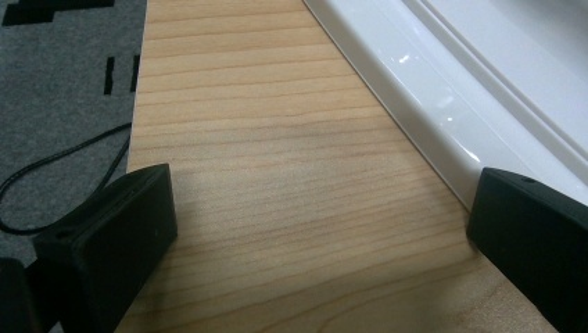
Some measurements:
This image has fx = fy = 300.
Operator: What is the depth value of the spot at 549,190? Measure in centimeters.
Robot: 7.0 centimeters
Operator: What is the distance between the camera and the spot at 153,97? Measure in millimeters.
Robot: 119 millimeters
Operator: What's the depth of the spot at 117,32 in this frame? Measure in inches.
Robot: 38.9 inches
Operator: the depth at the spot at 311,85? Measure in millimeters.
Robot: 122 millimeters
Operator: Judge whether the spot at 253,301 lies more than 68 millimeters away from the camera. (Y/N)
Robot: Y
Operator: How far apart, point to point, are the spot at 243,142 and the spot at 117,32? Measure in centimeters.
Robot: 113.0 centimeters
